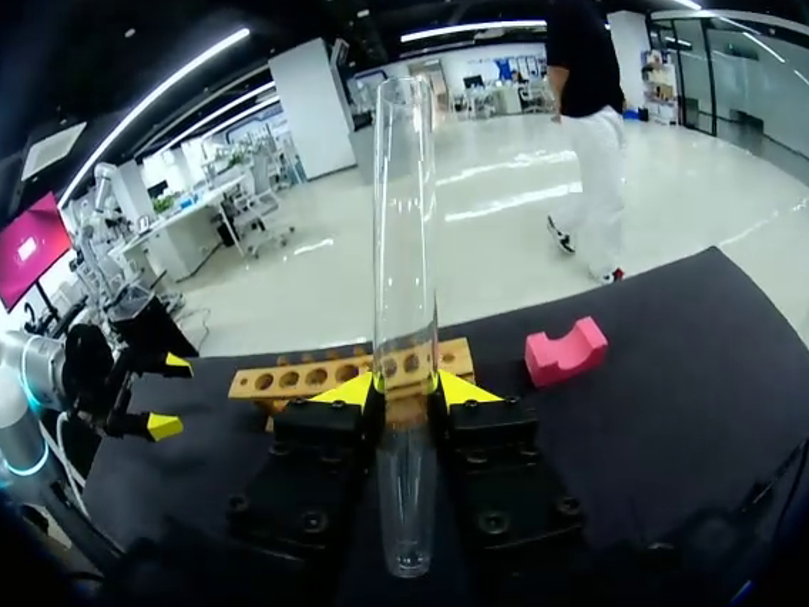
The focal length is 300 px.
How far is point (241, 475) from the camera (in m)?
0.24
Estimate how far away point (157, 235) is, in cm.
259.6
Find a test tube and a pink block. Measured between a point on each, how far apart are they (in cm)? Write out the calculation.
Test tube: at (406, 354), depth ≈ 10.3 cm
Pink block: at (551, 359), depth ≈ 25.5 cm
Offset in the image plane ≈ 14.5 cm
Depth offset = 25.5 − 10.3 = 15.2 cm
Distance = √(offset in the image plane² + depth offset²) = √(14.5² + 15.2²) = 21.0 cm
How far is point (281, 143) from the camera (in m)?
4.83
